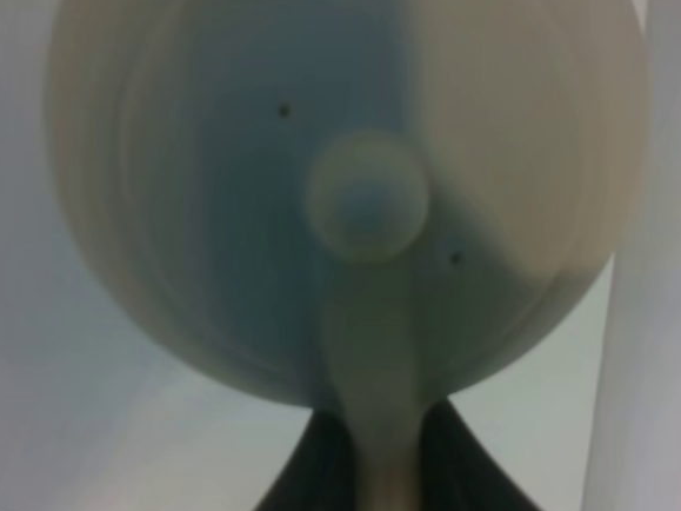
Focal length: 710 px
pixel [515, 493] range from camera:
87 millimeters
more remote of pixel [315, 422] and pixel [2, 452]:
pixel [2, 452]
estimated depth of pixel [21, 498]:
157 millimeters
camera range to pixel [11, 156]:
139 millimeters
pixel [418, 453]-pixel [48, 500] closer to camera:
pixel [418, 453]
